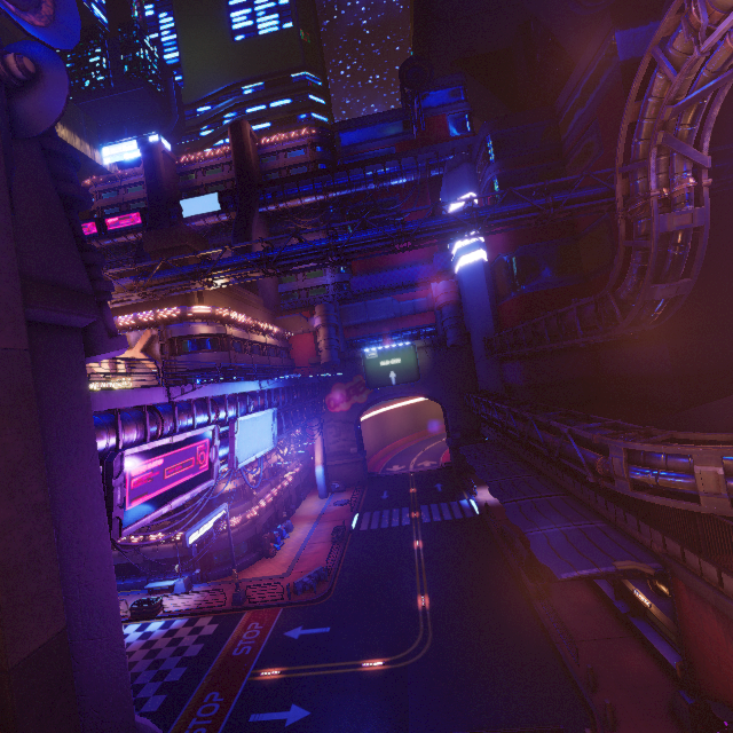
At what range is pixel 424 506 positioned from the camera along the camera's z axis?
131ft

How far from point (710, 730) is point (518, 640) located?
26.1ft

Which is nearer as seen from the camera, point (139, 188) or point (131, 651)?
point (131, 651)

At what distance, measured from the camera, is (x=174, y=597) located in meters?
29.0

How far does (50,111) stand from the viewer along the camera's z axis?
930 centimetres

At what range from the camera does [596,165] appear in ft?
113

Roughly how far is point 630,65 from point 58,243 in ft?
135

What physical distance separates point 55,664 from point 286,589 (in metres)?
20.7

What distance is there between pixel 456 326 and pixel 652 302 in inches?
1161

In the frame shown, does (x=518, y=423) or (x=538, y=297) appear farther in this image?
(x=538, y=297)

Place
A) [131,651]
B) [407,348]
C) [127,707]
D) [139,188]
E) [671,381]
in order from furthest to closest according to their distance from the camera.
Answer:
[139,188], [407,348], [671,381], [131,651], [127,707]

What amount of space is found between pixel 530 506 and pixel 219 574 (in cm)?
2558

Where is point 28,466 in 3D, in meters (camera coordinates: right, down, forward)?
(-7.29, 2.16, 7.89)

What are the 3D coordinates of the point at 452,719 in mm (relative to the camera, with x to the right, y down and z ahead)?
(3675, 15018, 15578)

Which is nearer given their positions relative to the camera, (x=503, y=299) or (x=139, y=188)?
(x=503, y=299)

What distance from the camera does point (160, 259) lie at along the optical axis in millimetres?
26781

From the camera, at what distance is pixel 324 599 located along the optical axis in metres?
25.8

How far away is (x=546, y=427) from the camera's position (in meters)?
23.8

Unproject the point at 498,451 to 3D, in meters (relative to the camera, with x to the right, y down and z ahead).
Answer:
(12.66, 8.16, 35.06)

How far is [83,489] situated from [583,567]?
18138mm

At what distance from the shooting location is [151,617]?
26.7 metres

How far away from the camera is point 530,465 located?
29.5 m

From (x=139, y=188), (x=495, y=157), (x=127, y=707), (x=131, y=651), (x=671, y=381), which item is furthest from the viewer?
(x=139, y=188)
